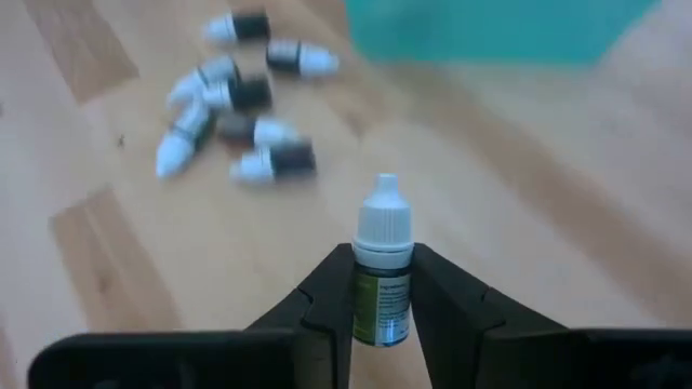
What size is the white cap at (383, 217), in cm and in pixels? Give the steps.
True size ≈ 2.7 cm
Edge pixels: (383, 174), (383, 268)
Apparent size = 268 − 174 = 94 px
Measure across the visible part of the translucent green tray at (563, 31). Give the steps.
True size ≈ 16.3 cm
Edge pixels: (351, 31), (622, 31)
Apparent size = 622 − 351 = 271 px
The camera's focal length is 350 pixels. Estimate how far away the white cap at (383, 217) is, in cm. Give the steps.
Distance from the camera = focal length × true size / apparent size = 350 × 2.7 / 94 = 10.1 cm
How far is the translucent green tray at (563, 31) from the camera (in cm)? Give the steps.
Distance from the camera = focal length × true size / apparent size = 350 × 16.3 / 271 = 21.1 cm
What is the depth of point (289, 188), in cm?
20.4
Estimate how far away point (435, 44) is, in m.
0.228
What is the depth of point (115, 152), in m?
0.222
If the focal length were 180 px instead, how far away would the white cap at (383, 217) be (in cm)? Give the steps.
Distance from the camera = focal length × true size / apparent size = 180 × 2.7 / 94 = 5.2 cm
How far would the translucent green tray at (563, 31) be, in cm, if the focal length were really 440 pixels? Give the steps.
Distance from the camera = focal length × true size / apparent size = 440 × 16.3 / 271 = 26.5 cm
